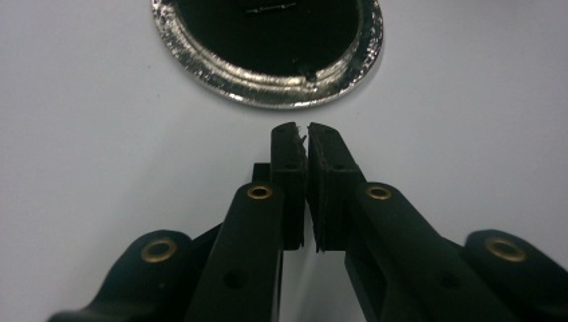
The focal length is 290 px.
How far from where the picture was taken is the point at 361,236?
7.2cm

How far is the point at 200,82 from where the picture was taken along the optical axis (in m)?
0.143

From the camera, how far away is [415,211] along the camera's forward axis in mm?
67

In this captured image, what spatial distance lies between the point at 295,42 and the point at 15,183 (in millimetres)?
138

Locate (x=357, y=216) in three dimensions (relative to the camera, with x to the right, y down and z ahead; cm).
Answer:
(1.8, 1.4, 7.2)

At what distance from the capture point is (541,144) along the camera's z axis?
0.416 feet

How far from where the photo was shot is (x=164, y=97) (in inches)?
5.57

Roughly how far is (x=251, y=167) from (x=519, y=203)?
10.8 centimetres

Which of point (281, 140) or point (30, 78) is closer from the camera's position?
point (281, 140)

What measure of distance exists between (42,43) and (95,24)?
0.029 m

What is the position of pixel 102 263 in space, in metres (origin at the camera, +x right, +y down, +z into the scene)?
(-0.066, 0.037, 0.104)

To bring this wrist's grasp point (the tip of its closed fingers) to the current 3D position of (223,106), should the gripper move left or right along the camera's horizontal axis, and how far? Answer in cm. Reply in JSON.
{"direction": "left", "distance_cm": 3.4}

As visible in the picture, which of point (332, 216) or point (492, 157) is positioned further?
point (492, 157)

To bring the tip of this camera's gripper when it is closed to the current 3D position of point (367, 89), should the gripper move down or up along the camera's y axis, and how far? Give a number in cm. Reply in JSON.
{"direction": "up", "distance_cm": 3.1}

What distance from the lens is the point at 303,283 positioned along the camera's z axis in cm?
10.1

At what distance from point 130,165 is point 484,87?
6.69 inches

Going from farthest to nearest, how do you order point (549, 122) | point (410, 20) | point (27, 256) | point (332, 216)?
point (410, 20) → point (549, 122) → point (27, 256) → point (332, 216)

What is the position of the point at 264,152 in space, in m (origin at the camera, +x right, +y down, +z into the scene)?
(-0.008, -0.004, 0.126)

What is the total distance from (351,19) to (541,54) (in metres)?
0.103

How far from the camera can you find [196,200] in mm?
116

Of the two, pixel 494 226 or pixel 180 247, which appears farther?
pixel 494 226

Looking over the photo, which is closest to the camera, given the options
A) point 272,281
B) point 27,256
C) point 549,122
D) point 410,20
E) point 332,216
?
point 272,281

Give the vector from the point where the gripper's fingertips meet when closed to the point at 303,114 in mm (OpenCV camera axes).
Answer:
(4, -17, 28)

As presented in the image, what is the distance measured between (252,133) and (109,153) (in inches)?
2.48

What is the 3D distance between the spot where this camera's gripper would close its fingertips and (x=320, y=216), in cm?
3.2

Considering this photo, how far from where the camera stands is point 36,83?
14.6 cm

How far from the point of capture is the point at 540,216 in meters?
0.111
